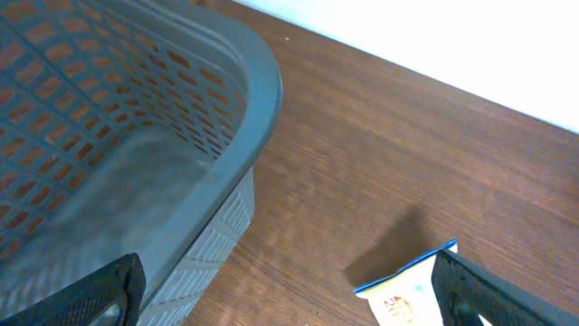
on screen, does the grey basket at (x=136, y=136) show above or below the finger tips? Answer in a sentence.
In the photo, the grey basket at (x=136, y=136) is above the finger tips.
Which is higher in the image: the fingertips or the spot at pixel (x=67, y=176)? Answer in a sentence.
The spot at pixel (x=67, y=176) is higher in the image.
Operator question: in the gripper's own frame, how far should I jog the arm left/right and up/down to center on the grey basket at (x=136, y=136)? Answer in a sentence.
Move 239 millimetres to the left and 88 millimetres down.
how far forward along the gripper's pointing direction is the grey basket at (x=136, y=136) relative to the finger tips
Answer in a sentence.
It's 351 millimetres.
